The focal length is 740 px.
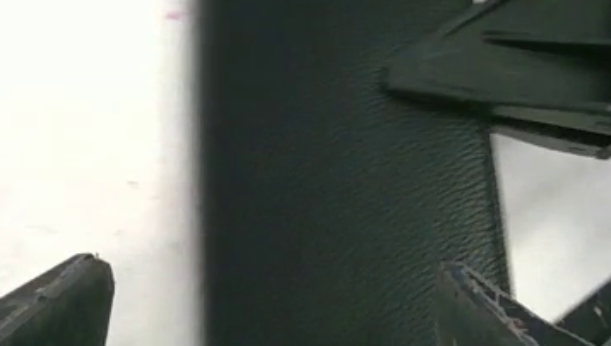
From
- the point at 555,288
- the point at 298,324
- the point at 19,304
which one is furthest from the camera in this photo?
the point at 555,288

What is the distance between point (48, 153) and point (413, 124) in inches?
4.99

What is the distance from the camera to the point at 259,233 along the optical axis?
25.3 cm

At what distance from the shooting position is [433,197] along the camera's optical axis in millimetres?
248

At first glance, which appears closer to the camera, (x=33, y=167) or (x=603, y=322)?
(x=33, y=167)

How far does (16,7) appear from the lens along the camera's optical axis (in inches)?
10.60

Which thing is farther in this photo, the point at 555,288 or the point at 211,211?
the point at 555,288

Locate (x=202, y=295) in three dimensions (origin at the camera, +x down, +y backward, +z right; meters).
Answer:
(0.043, -0.256, -0.036)

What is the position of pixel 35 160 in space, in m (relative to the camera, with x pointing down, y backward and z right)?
(-0.004, -0.254, -0.093)

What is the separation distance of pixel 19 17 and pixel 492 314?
0.220 meters

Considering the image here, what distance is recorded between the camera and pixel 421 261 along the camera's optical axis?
0.243 meters

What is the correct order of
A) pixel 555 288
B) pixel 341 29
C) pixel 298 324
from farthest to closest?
pixel 555 288 > pixel 341 29 > pixel 298 324

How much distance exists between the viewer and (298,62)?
0.876 feet

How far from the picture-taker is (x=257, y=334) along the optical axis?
0.244m

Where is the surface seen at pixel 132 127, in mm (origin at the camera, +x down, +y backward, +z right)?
(-17, -277, -65)

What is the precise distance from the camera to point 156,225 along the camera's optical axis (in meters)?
0.270

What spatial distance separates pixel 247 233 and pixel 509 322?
15.7cm

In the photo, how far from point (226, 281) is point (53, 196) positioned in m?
0.067

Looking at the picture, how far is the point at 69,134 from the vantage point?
26.4 centimetres

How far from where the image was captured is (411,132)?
0.832 ft

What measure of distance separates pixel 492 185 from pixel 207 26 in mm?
120

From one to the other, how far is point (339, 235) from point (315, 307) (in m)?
0.025

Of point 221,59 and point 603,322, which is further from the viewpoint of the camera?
point 603,322
